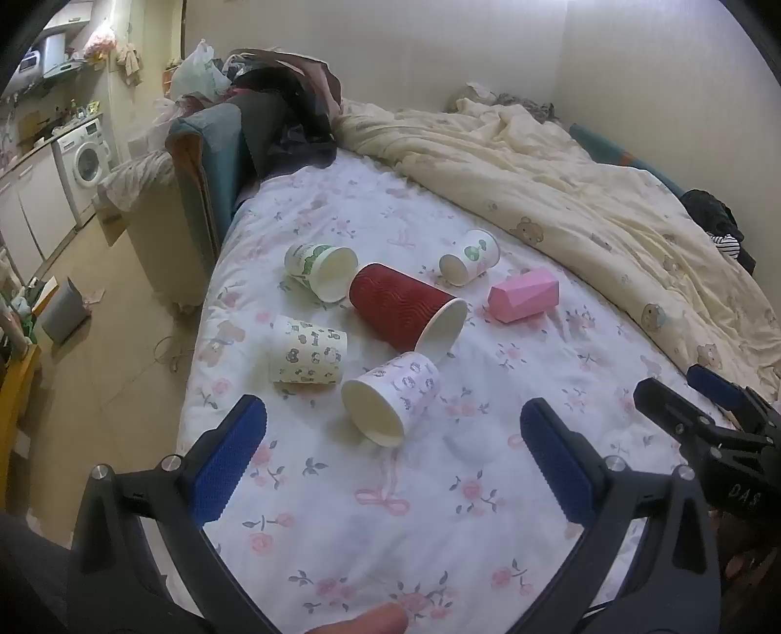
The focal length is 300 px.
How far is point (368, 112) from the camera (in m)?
0.882
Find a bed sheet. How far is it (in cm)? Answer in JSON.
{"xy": [448, 525], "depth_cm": 21.1}
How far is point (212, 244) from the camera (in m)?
0.448
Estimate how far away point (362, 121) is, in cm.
77.8
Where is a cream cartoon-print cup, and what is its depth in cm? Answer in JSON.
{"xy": [383, 401], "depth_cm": 22.3}
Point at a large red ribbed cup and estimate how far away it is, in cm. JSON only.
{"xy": [413, 315], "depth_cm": 29.0}
